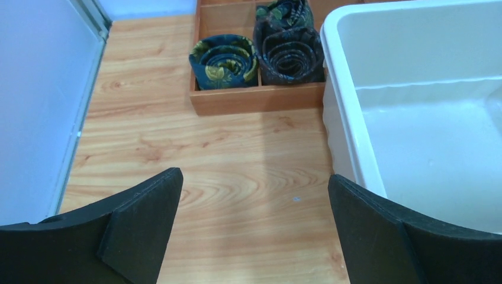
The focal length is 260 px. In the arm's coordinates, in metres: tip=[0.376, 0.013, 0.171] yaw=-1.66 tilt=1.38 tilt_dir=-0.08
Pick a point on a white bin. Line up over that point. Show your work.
White bin: at (412, 118)
Where the gripper would land: (264, 229)
Error right in the picture ≈ 0.196 m
Error up in the picture ≈ 0.142 m
Picture right, in the arm's axes = (cos(yaw), sin(yaw)) = (cos(-1.66), sin(-1.66)) = (-0.089, -0.996)
Picture up, in the arm's axes = (-sin(yaw), cos(yaw)) = (0.996, -0.089)
Move = error right × picture right + error up × picture up = 0.196 × (-0.089, -0.996) + 0.142 × (0.996, -0.089) = (0.124, -0.208) m
Goal = tip + move = (0.376, 0.013) + (0.124, -0.208) = (0.500, -0.195) m
Length of the move = √(0.124² + (-0.208)²) = 0.242 m
Already lined up (within 0.02 m)? 0.242 ≥ 0.02, so no
